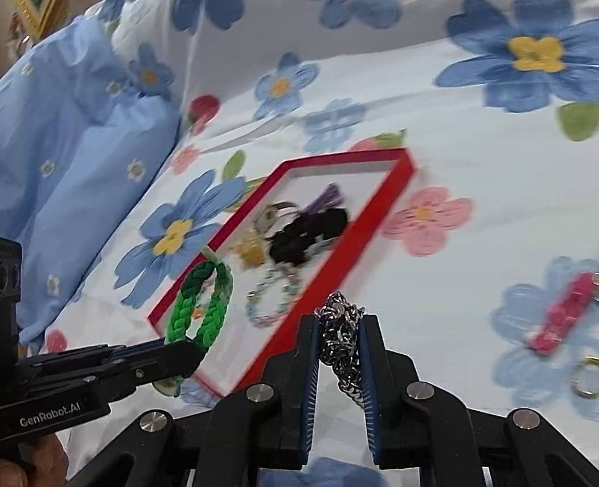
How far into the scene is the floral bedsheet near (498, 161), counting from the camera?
27.7 cm.
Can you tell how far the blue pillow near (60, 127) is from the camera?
75.5 cm.
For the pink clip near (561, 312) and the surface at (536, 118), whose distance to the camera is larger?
The surface at (536, 118).
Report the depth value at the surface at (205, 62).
65.0 cm.
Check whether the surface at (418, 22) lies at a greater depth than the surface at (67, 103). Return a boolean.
False
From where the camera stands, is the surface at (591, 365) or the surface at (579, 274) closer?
The surface at (591, 365).
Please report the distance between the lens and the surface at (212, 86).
69.3 cm.
